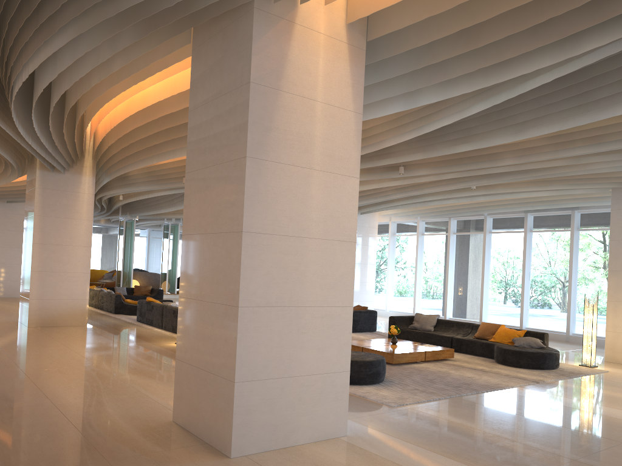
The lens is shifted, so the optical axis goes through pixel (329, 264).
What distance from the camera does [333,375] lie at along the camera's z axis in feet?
16.7

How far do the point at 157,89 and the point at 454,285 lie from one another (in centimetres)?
1215

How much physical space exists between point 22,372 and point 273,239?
4836mm

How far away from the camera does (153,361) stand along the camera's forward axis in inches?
339

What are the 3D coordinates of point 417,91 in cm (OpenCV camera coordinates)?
(100, -197, 613)

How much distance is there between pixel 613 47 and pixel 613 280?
304 inches

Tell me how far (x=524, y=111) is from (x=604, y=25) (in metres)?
2.75

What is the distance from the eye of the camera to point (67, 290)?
12480 millimetres

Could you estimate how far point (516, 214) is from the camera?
15.7m

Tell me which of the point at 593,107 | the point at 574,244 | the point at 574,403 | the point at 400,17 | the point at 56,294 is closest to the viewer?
the point at 400,17

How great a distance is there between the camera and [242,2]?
4436mm

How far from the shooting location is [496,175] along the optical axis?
10437 millimetres

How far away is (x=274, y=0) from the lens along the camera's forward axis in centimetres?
456

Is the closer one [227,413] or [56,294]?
[227,413]

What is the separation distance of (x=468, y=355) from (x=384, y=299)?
9226 millimetres

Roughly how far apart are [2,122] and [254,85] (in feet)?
18.5

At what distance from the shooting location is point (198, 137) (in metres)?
5.23

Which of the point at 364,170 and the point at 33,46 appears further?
the point at 364,170

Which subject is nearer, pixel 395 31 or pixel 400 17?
pixel 400 17

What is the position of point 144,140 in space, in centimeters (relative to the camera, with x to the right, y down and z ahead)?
(-339, -227, 989)

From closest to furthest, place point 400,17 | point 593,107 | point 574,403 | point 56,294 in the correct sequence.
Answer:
1. point 400,17
2. point 593,107
3. point 574,403
4. point 56,294

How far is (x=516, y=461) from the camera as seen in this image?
4712 mm

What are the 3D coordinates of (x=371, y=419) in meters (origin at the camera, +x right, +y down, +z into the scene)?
(0.45, 1.68, 5.83)
